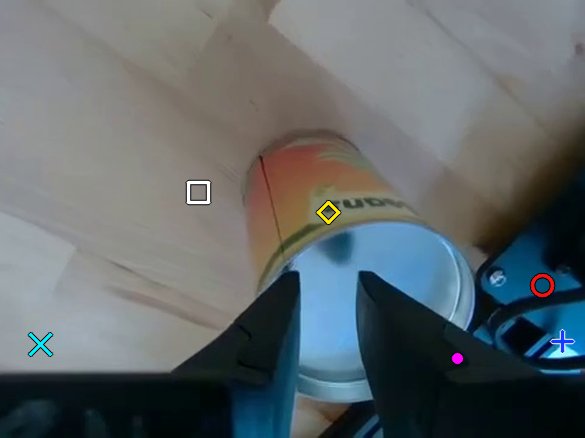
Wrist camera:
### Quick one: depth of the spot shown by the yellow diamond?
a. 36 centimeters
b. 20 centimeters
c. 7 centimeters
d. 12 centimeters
d.

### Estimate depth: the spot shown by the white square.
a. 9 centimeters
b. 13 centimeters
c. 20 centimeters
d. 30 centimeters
c.

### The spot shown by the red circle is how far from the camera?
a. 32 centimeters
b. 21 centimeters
b.

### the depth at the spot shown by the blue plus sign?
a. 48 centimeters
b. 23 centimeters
b.

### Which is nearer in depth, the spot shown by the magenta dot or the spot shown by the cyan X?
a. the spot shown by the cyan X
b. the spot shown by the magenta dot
b.

